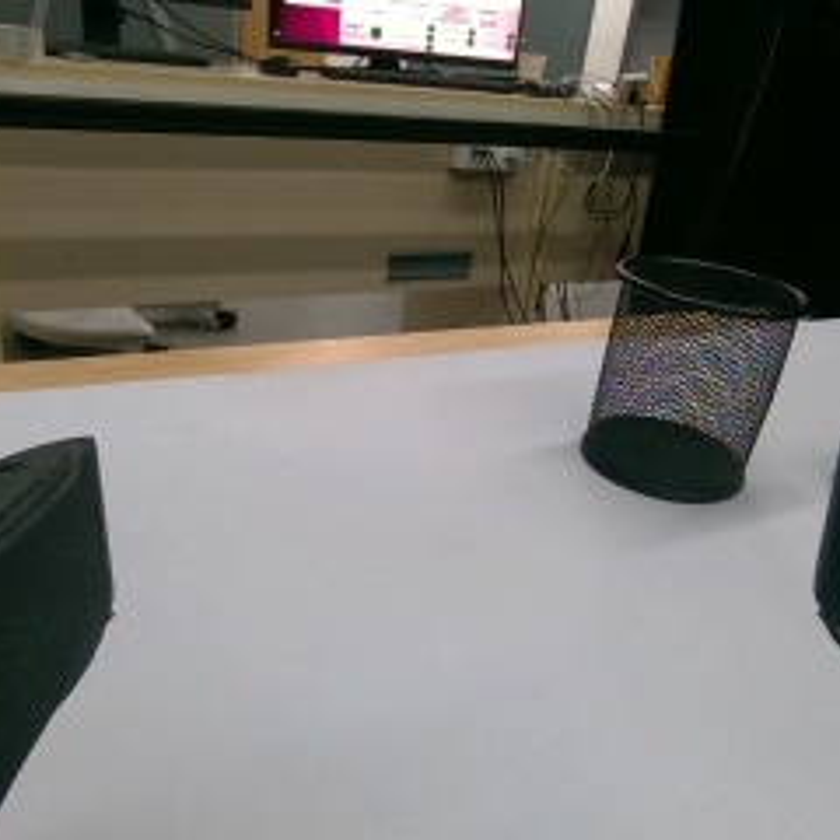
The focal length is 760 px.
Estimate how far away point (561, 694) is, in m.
0.25
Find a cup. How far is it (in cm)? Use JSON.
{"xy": [705, 323], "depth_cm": 32.7}
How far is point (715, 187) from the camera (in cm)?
147.1
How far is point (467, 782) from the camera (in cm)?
21.3
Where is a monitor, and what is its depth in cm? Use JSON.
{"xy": [418, 36], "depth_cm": 178.0}
